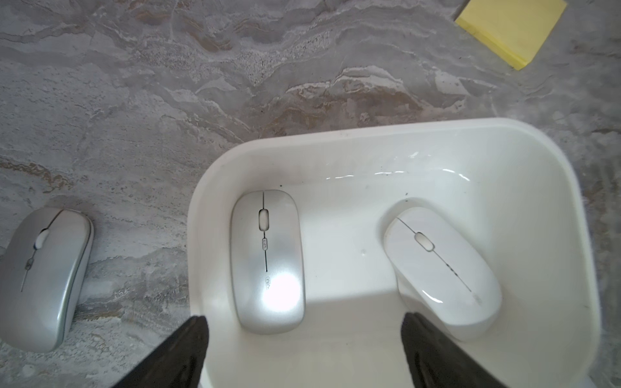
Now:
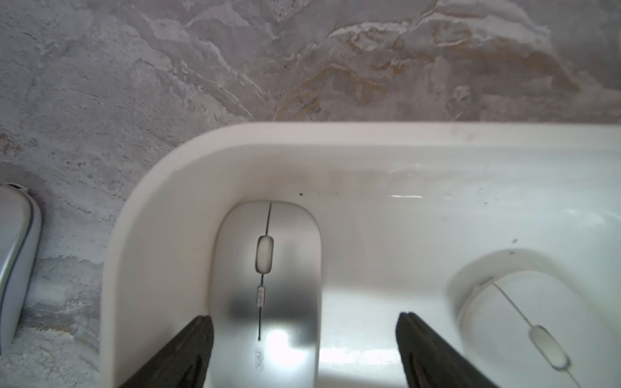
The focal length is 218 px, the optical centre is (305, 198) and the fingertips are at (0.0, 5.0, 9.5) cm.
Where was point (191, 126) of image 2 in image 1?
[203, 153]
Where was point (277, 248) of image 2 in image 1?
[271, 215]
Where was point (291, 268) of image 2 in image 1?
[281, 226]
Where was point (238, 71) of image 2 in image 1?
[232, 117]
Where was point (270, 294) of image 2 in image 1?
[270, 242]
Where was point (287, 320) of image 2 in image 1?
[282, 256]
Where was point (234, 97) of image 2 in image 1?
[231, 132]
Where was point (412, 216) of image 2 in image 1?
[348, 188]
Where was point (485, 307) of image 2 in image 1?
[393, 230]
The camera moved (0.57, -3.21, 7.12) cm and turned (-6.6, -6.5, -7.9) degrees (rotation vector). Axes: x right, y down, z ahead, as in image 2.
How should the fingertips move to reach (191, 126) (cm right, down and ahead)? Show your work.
Match in image 1: (203, 153)
Lens distortion: small
With the camera's turn undone = (203, 153) rotated by (6.6, 6.5, 7.9) degrees = (237, 117)
Parallax in x = 237 - 191 = 46 px
Pixels from centre = 237 - 305 = -68 px
Depth = (focal length * move right - pixels from centre * move ahead) / parallax = (218 * 0.57 - (-68) * 7.12) / 46 = (124.26 - (-484.16)) / 46 = 608.42 / 46 = 13.2 cm
Right of the camera ≈ -6.9 cm
Down from the camera ≈ -4.1 cm
From the fingertips = (right, down, depth) - fingertips = (-6.9, -4.1, 13.2) - (0.0, 5.0, 9.5) = (-6.9, -9.1, 3.7) cm
Is that point where the fingertips would close? no
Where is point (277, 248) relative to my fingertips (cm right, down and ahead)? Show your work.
Match in image 1: (271, 215)
Lens distortion: small
With the camera's turn undone = (271, 215) rotated by (6.6, 6.5, 7.9) degrees = (296, 187)
Parallax in y = 187 - 248 = -61 px
Pixels from centre = 187 - 198 = -11 px
Depth = (focal length * move down - pixels from centre * move ahead) / parallax = (218 * (-3.21) - (-11) * 7.12) / (-61) = (-699.78 - (-78.32)) / (-61) = -621.46 / (-61) = 10.2 cm
Right of the camera = (x - centre x) * depth / focal length = (277 - 305) * 10.2 / 218 = -1.3 cm
Down from the camera = (y - centre y) * depth / focal length = (248 - 198) * 10.2 / 218 = 2.3 cm
From the fingertips = (right, down, depth) - fingertips = (-1.3, 2.3, 10.2) - (0.0, 5.0, 9.5) = (-1.3, -2.7, 0.7) cm
Is that point where the fingertips would close? no
